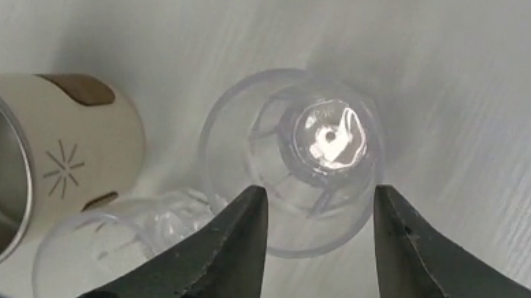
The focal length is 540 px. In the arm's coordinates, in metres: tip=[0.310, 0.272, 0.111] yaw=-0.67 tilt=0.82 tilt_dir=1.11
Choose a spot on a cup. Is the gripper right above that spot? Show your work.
Cup: pixel (2, 155)
Where the gripper would land: (368, 150)
Offset right in the picture ≈ -0.166 m
Offset up in the picture ≈ -0.004 m
Picture right, in the arm's axes = (cos(yaw), sin(yaw)) = (cos(-0.67), sin(-0.67)) = (0.784, -0.621)
Picture up, in the arm's axes = (-sin(yaw), cos(yaw)) = (0.621, 0.784)
Move = offset right × picture right + offset up × picture up = -0.166 × (0.784, -0.621) + (-0.004) × (0.621, 0.784) = (-0.133, 0.100) m
Goal = tip + move = (0.310, 0.272) + (-0.133, 0.100) = (0.177, 0.372) m
Distance to move = √((-0.133)² + 0.100²) = 0.166 m
Lined up (within 0.02 m)? 0.166 ≥ 0.02, so no
